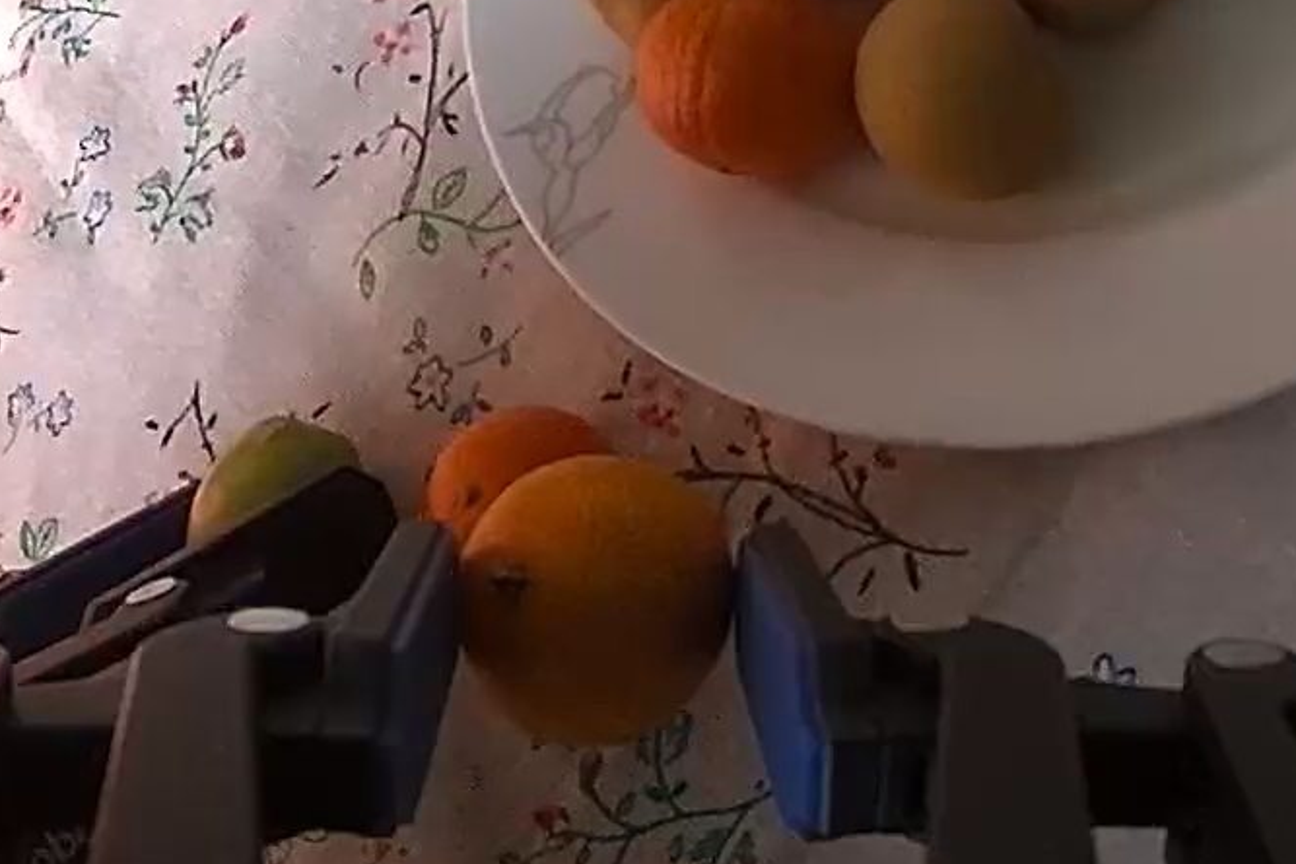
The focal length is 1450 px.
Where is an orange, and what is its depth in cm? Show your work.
Position in the image: (591, 591)
Endpoints: (596, 455), (596, 744)
Size in the image = 744 - 455 = 289 px
Physical size ≈ 2.9 cm
Depth = focal length × physical size / size in the image = 1450 × 2.9 / 289 = 14.6 cm
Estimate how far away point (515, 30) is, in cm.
24.5
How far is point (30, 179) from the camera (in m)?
0.327
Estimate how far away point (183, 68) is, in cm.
31.7
